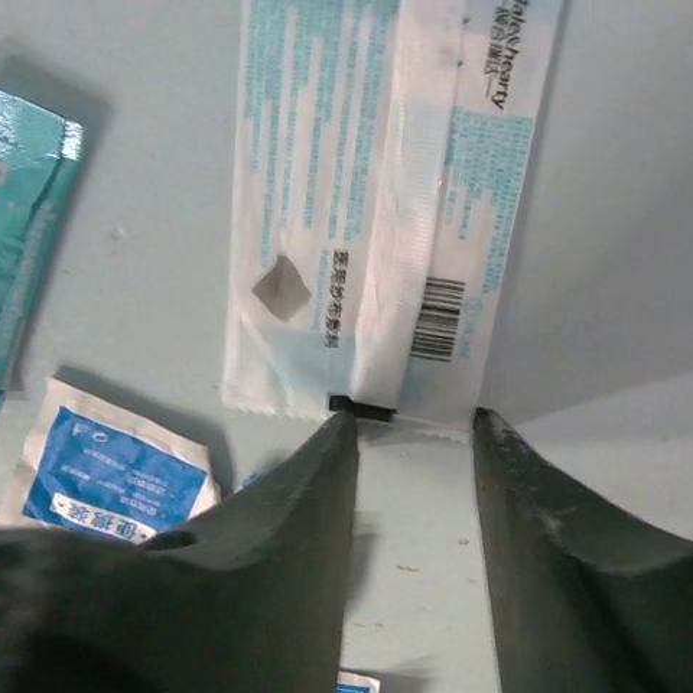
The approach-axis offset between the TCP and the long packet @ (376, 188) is 0.028 meters.
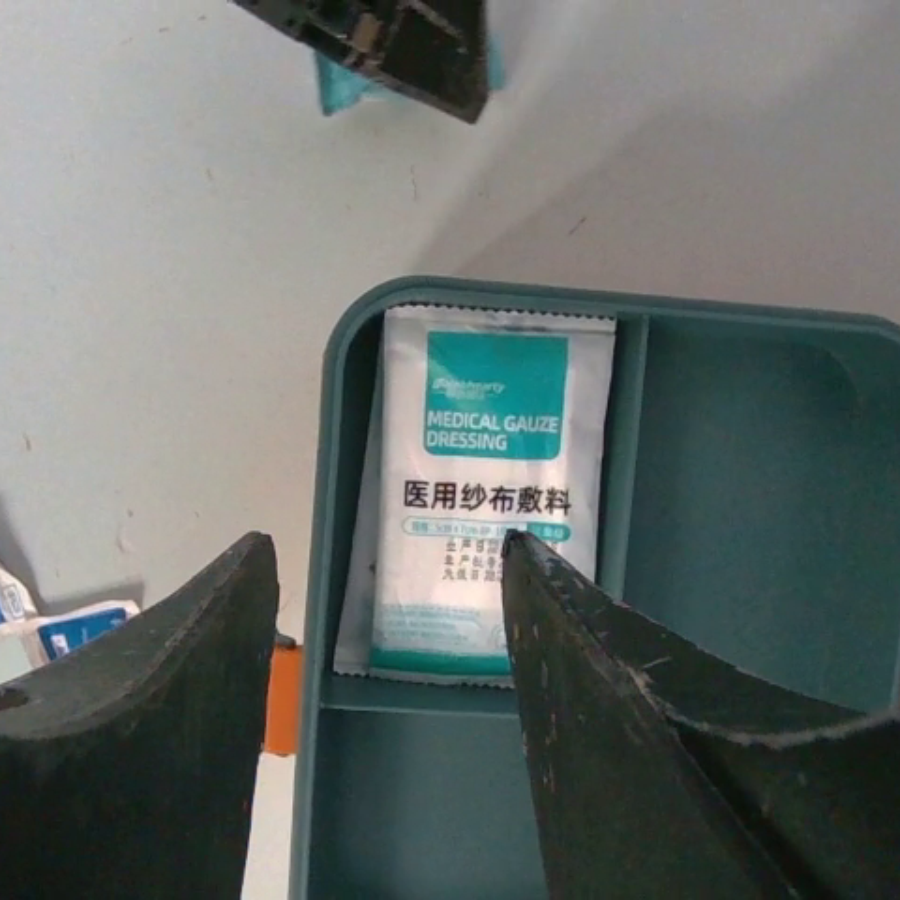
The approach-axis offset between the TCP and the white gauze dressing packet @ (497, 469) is 0.048 meters.
